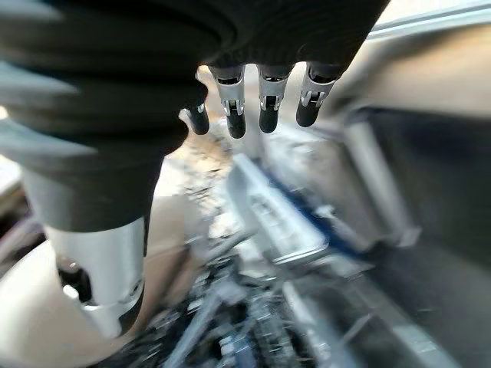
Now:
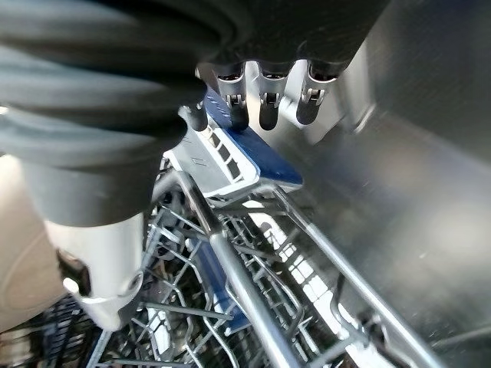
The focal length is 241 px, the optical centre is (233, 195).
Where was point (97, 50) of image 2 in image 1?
on the gripper
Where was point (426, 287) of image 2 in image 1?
out of view
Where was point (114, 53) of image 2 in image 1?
on the gripper
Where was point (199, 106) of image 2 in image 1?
on the gripper
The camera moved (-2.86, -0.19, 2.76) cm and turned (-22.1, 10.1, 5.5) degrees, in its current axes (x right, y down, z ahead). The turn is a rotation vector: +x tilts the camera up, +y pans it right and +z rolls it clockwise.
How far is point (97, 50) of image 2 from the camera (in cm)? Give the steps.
In image 1: it moves with the camera, so can't triangulate
Estimated depth ≈ 4.8 cm
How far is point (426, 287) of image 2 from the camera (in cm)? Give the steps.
In image 1: out of view, so can't triangulate
Estimated depth ≈ 28.7 cm
